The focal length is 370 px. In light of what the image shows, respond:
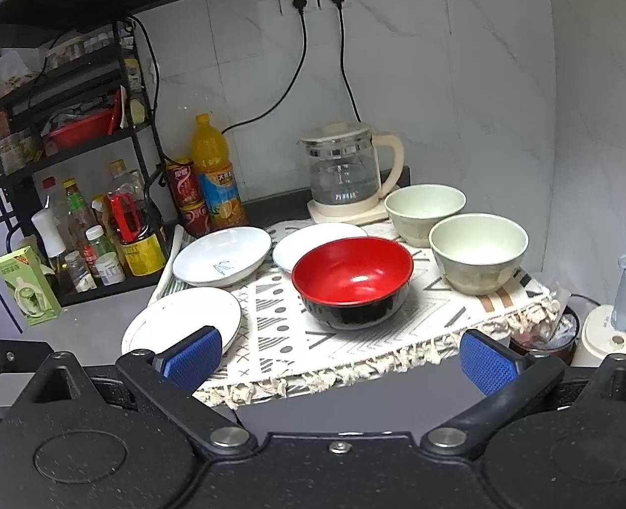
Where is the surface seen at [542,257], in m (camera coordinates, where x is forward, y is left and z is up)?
(1.182, -0.847, -0.018)

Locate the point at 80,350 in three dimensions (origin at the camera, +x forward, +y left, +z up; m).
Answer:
(0.559, 0.425, -0.176)

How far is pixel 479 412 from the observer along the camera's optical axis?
2.46 inches

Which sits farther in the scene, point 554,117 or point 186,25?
point 554,117

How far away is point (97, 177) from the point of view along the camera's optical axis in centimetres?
77.6

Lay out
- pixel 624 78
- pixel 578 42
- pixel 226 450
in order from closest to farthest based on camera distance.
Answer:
1. pixel 226 450
2. pixel 624 78
3. pixel 578 42

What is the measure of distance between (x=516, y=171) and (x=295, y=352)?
0.913 metres

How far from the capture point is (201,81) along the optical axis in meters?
0.740

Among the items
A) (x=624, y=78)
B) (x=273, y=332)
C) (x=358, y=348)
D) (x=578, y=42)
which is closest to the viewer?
(x=358, y=348)

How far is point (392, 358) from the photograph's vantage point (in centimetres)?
46.8

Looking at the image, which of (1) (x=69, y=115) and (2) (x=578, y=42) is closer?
(1) (x=69, y=115)

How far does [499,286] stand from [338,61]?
60.9 centimetres

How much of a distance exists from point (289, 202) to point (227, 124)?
0.783 feet

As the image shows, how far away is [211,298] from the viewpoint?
587mm

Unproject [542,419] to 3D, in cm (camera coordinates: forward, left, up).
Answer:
(5.4, -4.2, -3.1)

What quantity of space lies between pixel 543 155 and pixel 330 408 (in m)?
1.005

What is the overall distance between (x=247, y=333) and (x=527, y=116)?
981 mm

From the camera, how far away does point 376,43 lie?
764 millimetres

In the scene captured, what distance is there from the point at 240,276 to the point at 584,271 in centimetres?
107.2

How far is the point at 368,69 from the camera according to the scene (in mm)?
792

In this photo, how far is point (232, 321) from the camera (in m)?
0.530

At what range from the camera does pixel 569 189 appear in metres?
0.969

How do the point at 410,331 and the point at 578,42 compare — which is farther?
the point at 578,42
